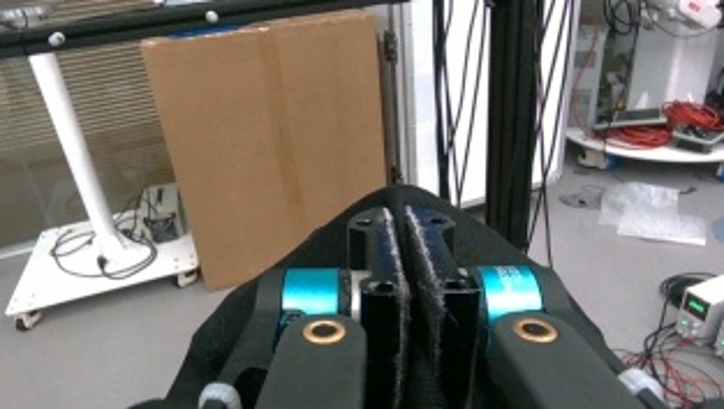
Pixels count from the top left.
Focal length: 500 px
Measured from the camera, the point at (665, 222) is 2.1 m away.
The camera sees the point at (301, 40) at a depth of 1.6 m.
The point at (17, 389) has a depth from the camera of 1.5 m.
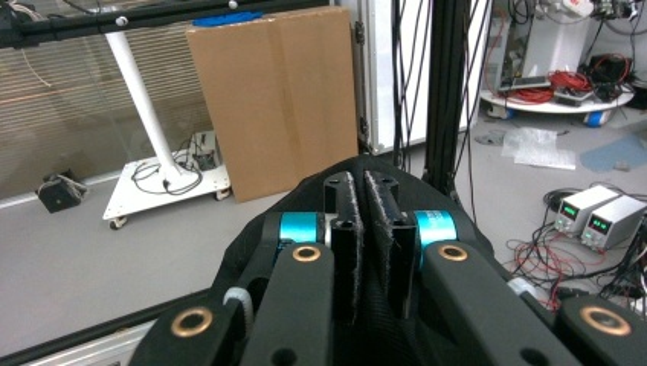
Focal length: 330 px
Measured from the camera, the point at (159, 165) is 2.2 m away.
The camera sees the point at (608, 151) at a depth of 1.9 m.
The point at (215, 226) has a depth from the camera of 1.7 m.
